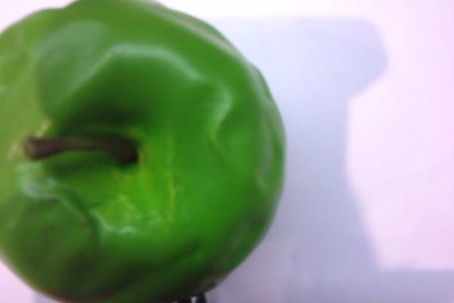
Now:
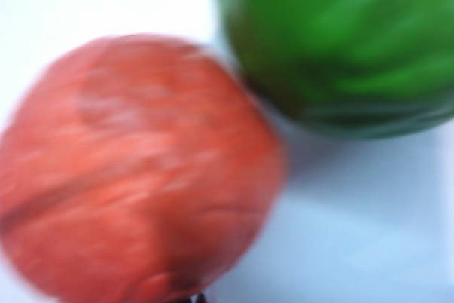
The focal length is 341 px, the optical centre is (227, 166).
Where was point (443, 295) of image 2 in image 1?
[294, 258]
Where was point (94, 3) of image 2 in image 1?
out of view
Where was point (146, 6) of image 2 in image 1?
out of view
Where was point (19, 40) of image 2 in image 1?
out of view
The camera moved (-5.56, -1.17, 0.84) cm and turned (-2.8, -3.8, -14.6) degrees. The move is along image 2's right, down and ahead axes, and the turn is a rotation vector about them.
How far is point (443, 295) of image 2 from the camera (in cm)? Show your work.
Same point in image 1: (294, 258)
Lens distortion: small
Corrected for the turn = (294, 258) rotated by (2.8, 3.8, 14.6) degrees = (293, 258)
Disparity in x = 293 - 443 = -150 px
Pixels from centre = 293 - 227 = 66 px
Depth = (focal length * move right - pixels from centre * move ahead) / disparity = (341 * (-5.56) - 66 * 0.84) / (-150) = (-1895.96 - 55.44) / (-150) = -1951.4 / (-150) = 13.0 cm
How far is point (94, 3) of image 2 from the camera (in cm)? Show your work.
Same point in image 1: out of view, so can't triangulate
Estimated depth: about 12.6 cm
